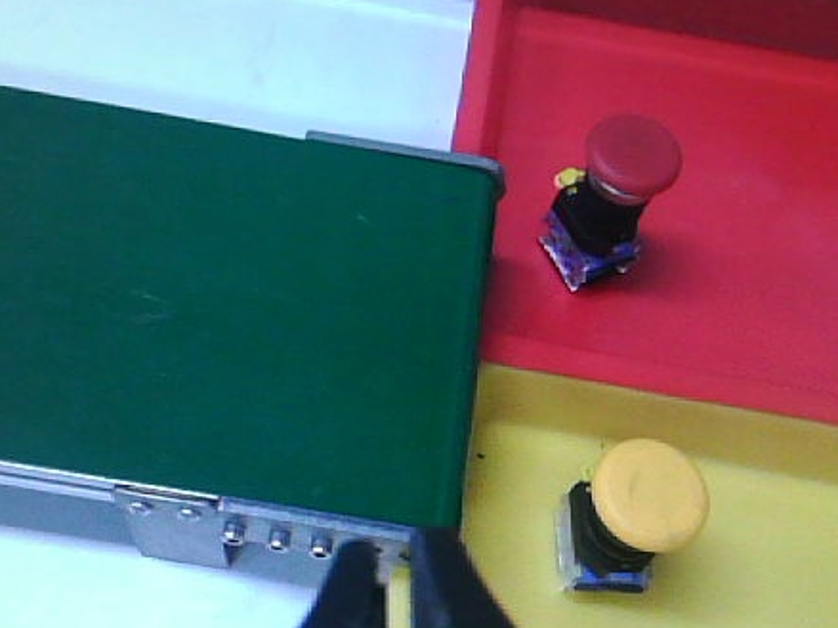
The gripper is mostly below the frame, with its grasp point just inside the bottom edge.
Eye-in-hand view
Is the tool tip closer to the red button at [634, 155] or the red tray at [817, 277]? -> the red button
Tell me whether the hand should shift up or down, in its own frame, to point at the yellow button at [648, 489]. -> down
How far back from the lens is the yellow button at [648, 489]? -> around 0.308 m
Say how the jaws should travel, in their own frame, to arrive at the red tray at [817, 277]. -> 0.193 m to the right, 0.051 m down and 0.327 m forward
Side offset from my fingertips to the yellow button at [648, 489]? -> 0.080 m to the right
